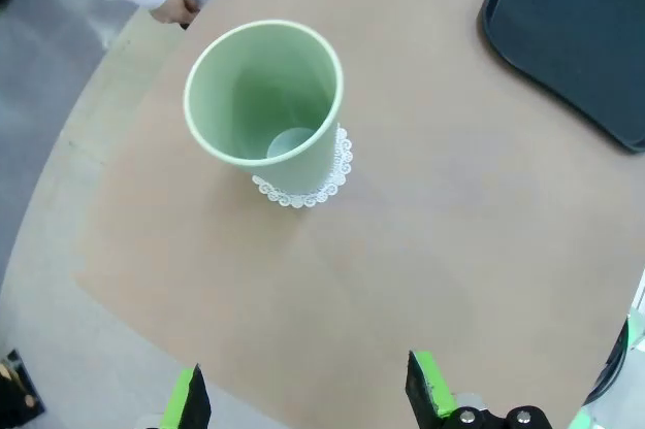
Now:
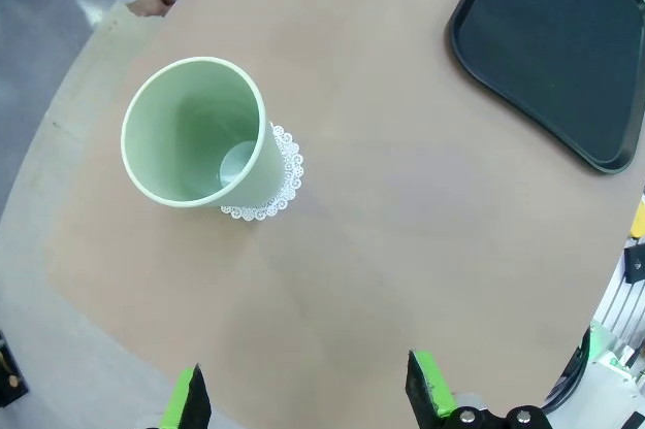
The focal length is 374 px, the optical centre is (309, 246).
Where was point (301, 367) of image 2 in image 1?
[357, 360]
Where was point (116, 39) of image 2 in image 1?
[129, 57]
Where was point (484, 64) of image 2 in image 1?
[516, 52]
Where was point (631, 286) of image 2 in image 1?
out of view
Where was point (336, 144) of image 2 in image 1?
[383, 129]
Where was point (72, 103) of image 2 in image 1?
[87, 121]
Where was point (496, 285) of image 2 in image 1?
[547, 265]
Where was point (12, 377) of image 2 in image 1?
[28, 397]
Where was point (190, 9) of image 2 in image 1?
[224, 4]
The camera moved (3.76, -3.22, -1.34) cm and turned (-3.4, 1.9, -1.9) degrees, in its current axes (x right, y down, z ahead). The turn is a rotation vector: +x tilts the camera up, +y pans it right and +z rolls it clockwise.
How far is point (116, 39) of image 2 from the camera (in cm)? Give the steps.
In image 1: (129, 57)
Lens distortion: too large to triangulate
Depth ≈ 122.9 cm
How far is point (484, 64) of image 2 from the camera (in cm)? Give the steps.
In image 1: (516, 52)
Lens distortion: too large to triangulate
Depth ≈ 34.1 cm
